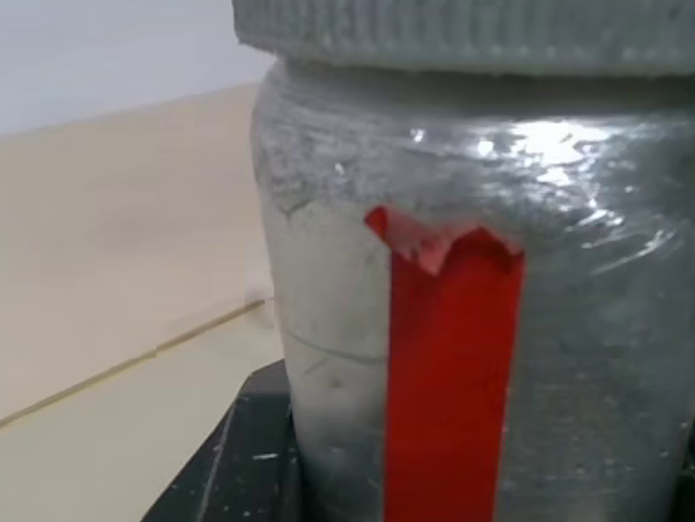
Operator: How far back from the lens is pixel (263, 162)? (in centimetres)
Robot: 6.4 cm
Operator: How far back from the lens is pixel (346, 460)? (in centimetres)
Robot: 6.5 cm
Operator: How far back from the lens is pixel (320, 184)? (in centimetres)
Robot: 5.9 cm
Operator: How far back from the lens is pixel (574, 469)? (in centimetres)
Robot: 5.8 cm
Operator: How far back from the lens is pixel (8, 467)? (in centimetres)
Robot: 21.1 cm
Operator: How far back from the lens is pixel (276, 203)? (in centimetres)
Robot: 6.3 cm
